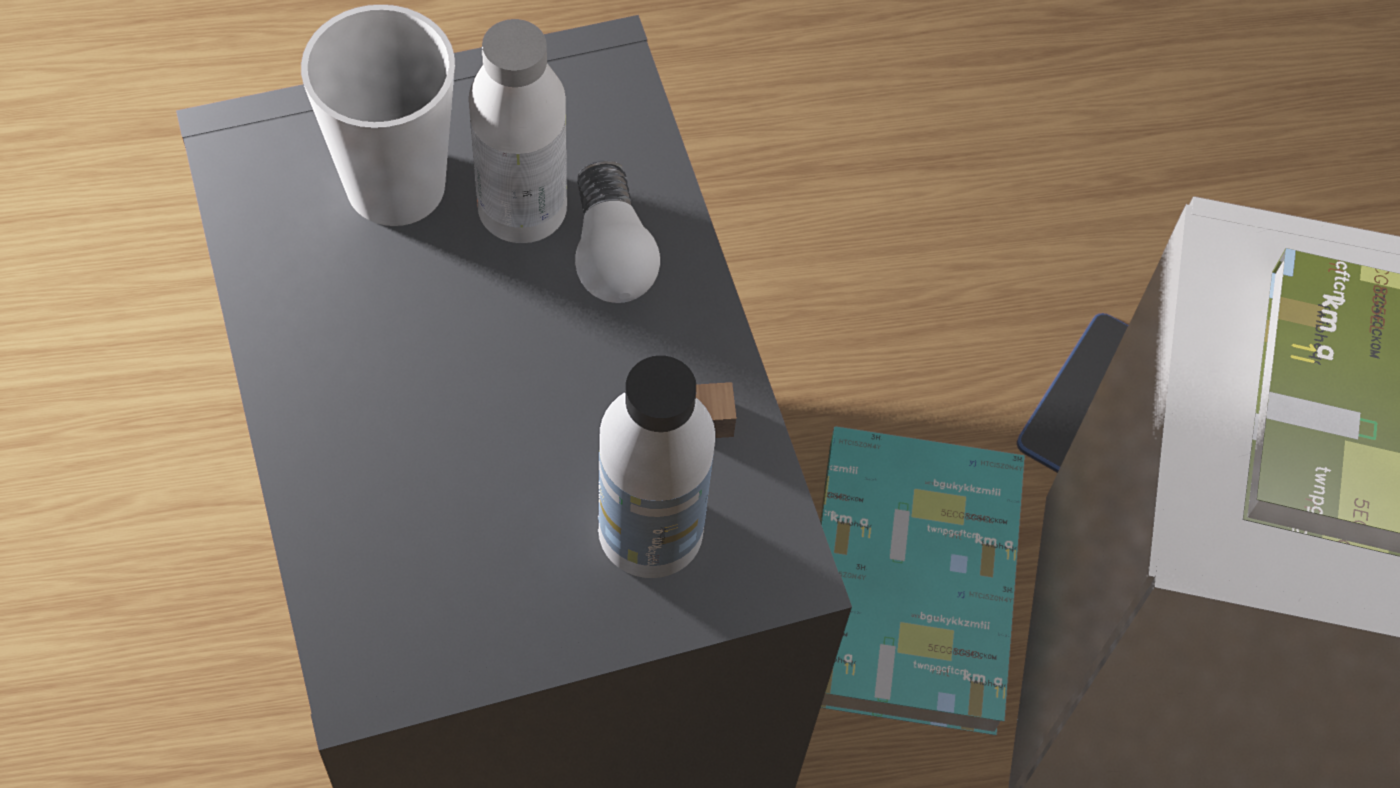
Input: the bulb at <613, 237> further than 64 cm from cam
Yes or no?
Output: Yes
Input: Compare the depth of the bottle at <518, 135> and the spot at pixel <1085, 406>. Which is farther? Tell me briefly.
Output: Probably the spot at pixel <1085, 406>.
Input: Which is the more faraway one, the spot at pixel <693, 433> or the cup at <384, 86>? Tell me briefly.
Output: The cup at <384, 86>.
